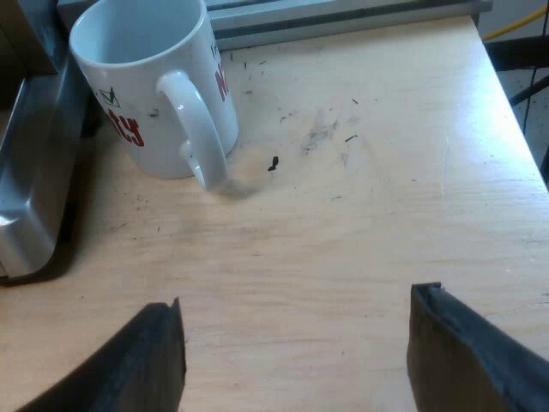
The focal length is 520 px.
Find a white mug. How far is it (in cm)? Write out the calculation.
Pixel: (146, 85)
Edges: (103, 110), (224, 74)
Size in the image = √((224 - 103)² + (110 - 74)²) = 126 px
True size ≈ 7.7 cm
Depth = focal length · true size / size in the image = 520 · 7.7 / 126 = 31.8 cm
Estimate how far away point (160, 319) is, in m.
0.103
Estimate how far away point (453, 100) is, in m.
0.371
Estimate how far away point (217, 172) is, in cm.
30.3
